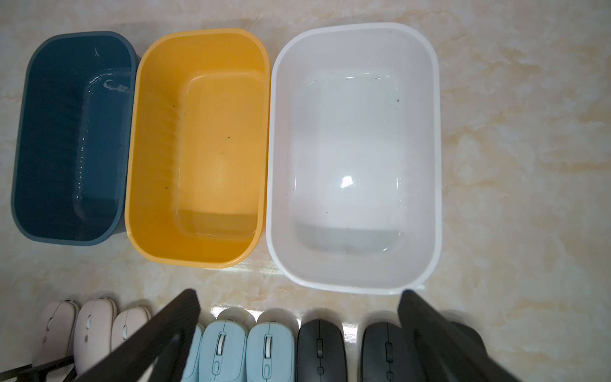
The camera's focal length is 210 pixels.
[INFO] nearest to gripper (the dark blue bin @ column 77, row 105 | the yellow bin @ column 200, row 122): the yellow bin
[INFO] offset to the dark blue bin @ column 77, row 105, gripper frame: 33.8 cm to the left / 4.2 cm up / 27.3 cm forward
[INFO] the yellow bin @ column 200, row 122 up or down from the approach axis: up
